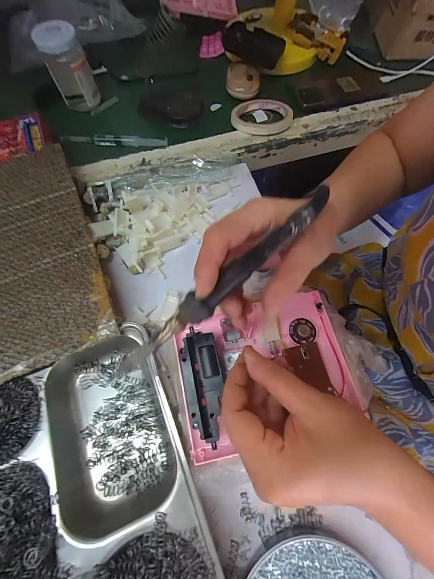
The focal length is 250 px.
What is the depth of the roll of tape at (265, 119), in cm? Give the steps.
Opposite edges: (230, 118), (293, 118)
True span: about 10.4 cm
Apparent span = 293 - 230 = 63 px
Depth = focal length * true span / apparent span = 250 * 10.4 / 63 = 41.3 cm
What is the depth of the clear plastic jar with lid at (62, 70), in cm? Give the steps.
Opposite edges: (46, 21), (92, 109)
True span: about 15.9 cm
Apparent span = sqrt((92 - 46)^2 + (109 - 21)^2) = 99 px
Depth = focal length * true span / apparent span = 250 * 15.9 / 99 = 40.2 cm
